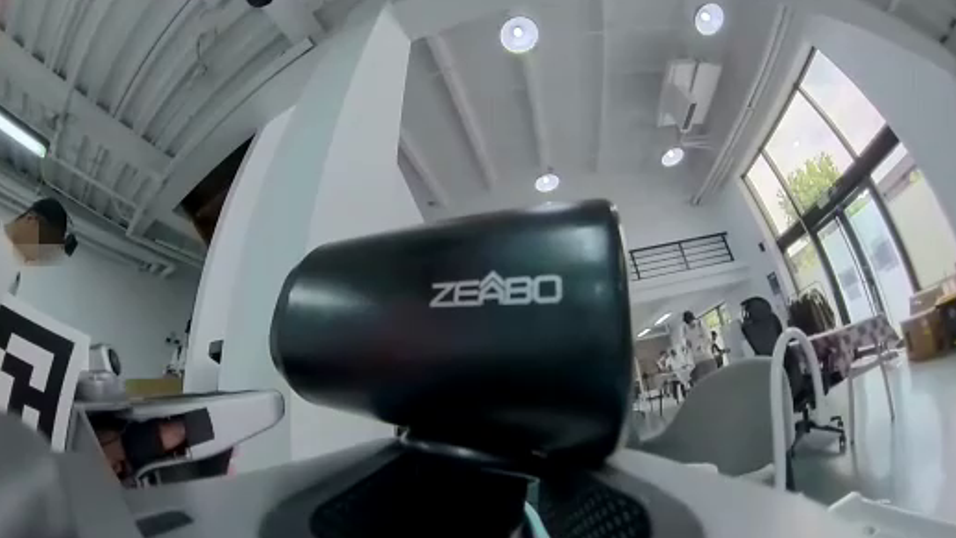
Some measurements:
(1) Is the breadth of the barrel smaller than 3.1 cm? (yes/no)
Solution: no
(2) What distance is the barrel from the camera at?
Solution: The distance from the camera to the barrel is 7.8 cm.
